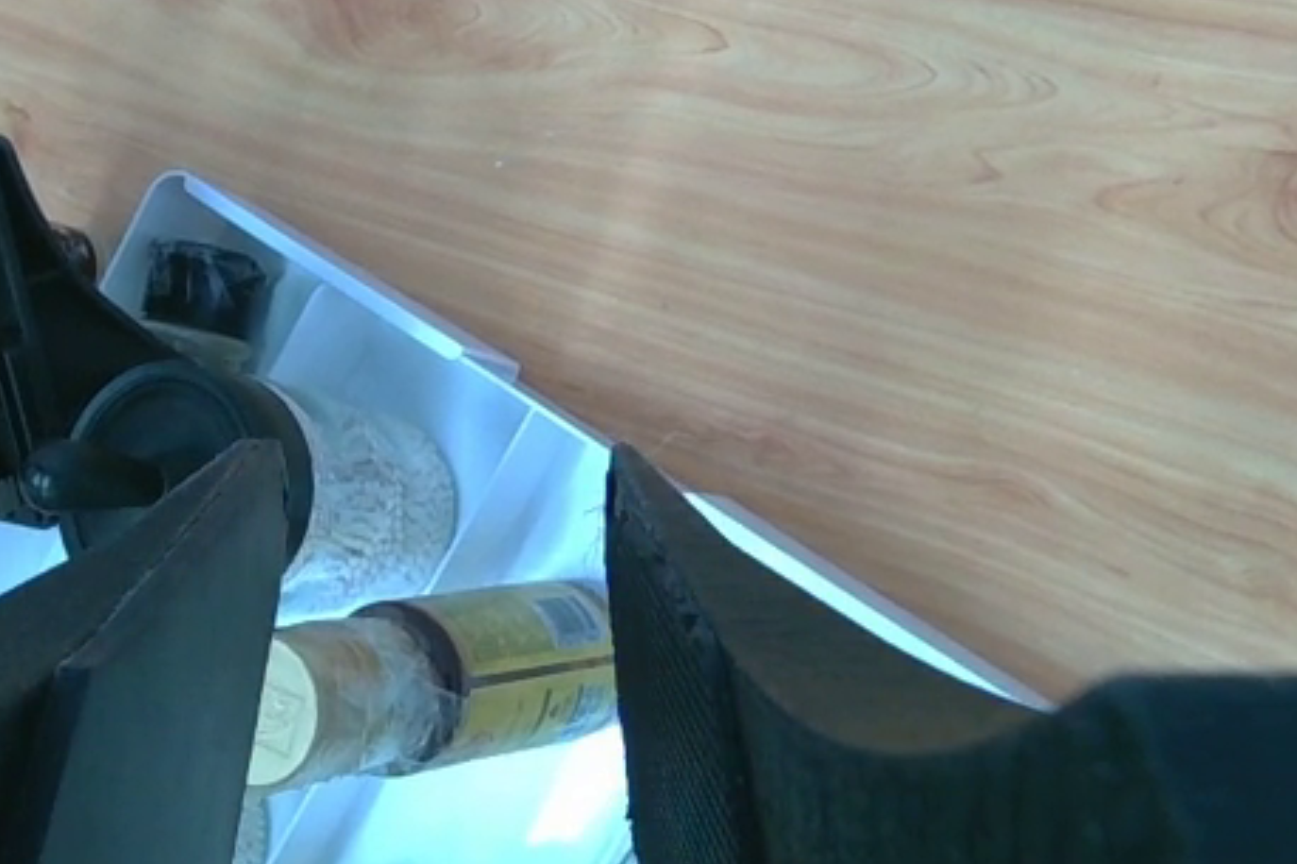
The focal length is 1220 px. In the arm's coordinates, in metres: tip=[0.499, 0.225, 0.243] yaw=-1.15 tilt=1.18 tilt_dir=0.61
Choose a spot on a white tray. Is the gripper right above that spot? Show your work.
White tray: pixel (480, 845)
Where the gripper would land: (791, 573)
Offset right in the picture: about -0.097 m
Offset up in the picture: about -0.075 m
Picture right, in the arm's axes = (cos(yaw), sin(yaw)) = (cos(-1.15), sin(-1.15)) = (0.408, -0.913)
Picture up, in the arm's axes = (-sin(yaw), cos(yaw)) = (0.913, 0.408)
Move = offset right * picture right + offset up * picture up = -0.097 * (0.408, -0.913) + (-0.075) * (0.913, 0.408) = (-0.108, 0.058) m
Target = tip + move = (0.499, 0.225) + (-0.108, 0.058) = (0.391, 0.283) m
Distance to move = sqrt((-0.108)^2 + 0.058^2) = 0.123 m
Lined up (within 0.02 m)? 0.123 >= 0.02, so no
